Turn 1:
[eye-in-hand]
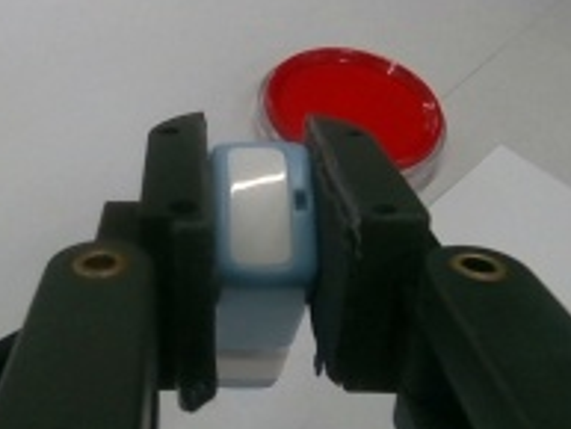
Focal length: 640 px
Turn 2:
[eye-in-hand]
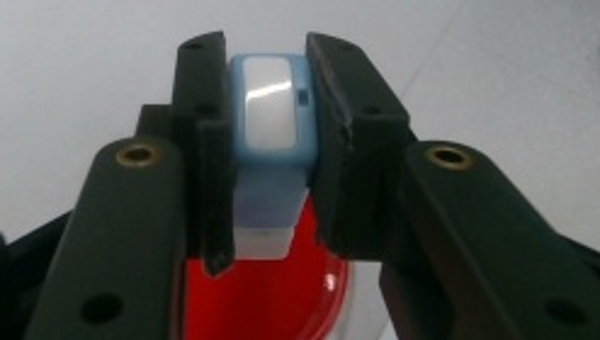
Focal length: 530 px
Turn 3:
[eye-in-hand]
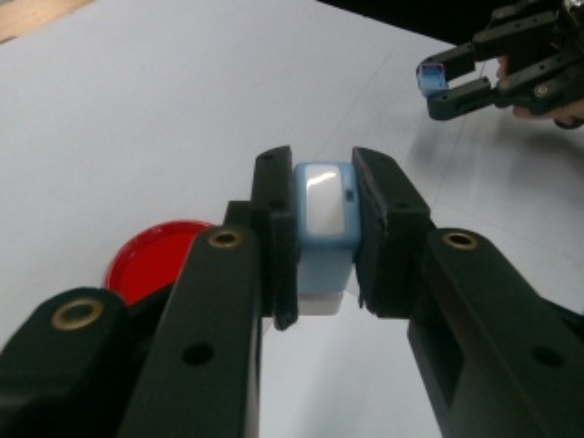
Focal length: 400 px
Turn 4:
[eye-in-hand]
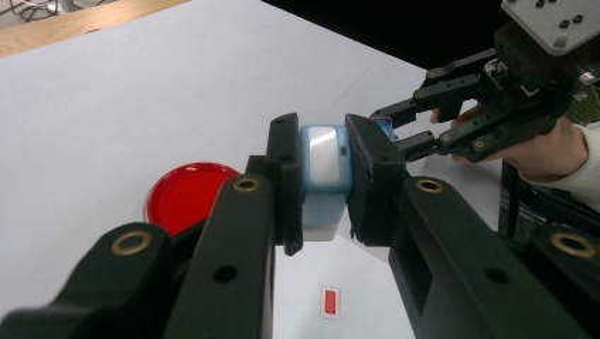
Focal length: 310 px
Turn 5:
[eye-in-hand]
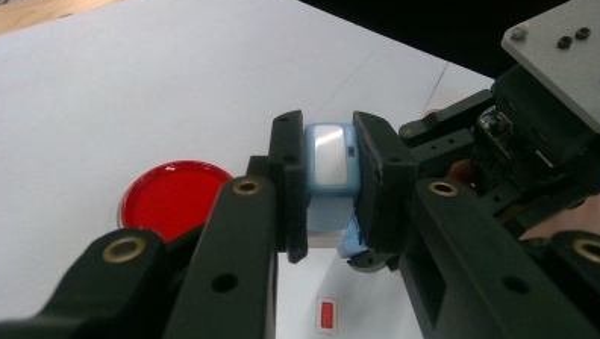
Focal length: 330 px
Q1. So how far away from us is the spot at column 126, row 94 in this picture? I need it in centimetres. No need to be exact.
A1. Approximately 29 centimeters

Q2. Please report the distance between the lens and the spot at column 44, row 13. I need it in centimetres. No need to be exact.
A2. Approximately 38 centimeters

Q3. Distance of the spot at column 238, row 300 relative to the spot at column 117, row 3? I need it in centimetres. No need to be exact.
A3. Approximately 46 centimeters

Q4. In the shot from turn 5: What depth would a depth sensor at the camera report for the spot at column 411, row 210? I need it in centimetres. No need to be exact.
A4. Approximately 8 centimeters

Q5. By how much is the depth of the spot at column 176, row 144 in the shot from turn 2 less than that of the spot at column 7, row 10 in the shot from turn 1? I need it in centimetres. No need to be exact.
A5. 22 centimeters

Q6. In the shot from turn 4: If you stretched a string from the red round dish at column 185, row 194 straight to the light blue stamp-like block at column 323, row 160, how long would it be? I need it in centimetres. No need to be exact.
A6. Approximately 15 centimeters

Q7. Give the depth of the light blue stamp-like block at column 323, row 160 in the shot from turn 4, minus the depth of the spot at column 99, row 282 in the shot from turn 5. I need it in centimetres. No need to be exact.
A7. 5 centimeters

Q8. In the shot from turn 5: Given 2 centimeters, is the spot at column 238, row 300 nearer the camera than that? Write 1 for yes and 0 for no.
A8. 0

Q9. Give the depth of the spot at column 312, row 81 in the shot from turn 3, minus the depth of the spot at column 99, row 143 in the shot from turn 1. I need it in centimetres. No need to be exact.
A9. 10 centimeters

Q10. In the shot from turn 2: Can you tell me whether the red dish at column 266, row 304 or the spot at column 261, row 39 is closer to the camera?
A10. The red dish at column 266, row 304

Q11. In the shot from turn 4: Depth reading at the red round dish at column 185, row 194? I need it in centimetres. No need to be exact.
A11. Approximately 23 centimeters

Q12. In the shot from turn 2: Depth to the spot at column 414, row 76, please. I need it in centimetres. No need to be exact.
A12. Approximately 22 centimeters

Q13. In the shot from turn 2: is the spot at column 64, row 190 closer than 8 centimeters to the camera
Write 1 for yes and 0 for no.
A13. 0

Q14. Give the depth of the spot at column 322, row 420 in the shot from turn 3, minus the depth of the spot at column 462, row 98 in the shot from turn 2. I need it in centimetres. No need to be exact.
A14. -4 centimeters

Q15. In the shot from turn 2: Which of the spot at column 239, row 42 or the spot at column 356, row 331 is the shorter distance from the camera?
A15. The spot at column 356, row 331

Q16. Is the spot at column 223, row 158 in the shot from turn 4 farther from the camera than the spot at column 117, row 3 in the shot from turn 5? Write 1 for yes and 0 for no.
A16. 0

